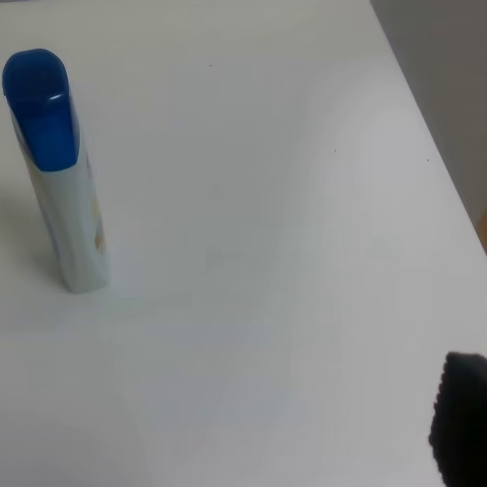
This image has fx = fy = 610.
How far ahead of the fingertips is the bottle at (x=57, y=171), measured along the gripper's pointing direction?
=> About 214 mm.
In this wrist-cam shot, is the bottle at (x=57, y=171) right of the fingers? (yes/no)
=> No.
